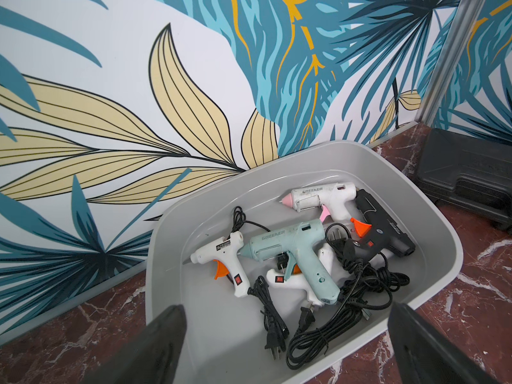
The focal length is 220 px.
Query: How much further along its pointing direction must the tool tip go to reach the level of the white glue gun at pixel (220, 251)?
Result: approximately 24.4 cm
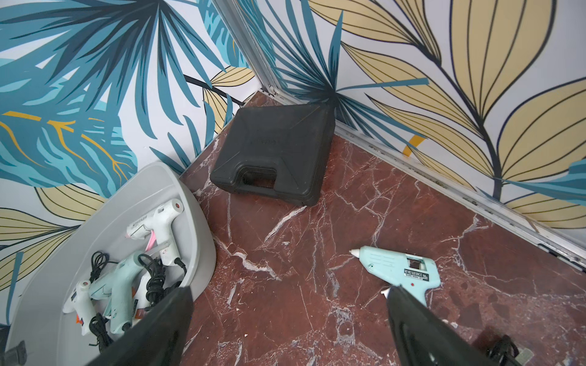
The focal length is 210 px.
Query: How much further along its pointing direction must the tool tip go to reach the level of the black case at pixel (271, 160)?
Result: approximately 30.0 cm
